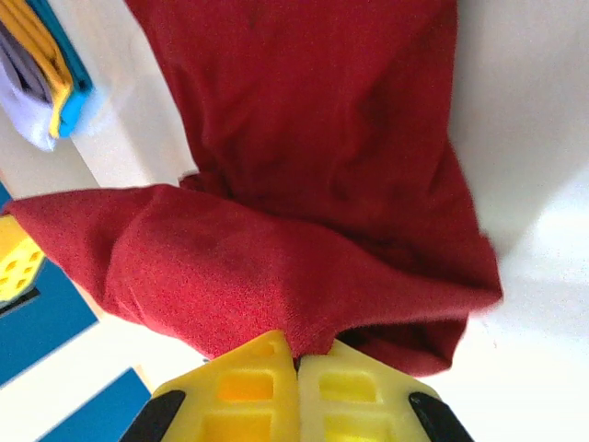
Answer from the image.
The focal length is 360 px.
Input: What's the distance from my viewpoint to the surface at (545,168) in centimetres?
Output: 15.2
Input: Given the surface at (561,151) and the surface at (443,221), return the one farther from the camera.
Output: surface at (443,221)
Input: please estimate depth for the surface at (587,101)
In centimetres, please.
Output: 13.1
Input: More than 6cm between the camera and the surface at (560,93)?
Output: yes
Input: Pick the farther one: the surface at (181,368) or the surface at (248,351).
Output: surface at (181,368)
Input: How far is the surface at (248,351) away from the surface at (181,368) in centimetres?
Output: 87.2
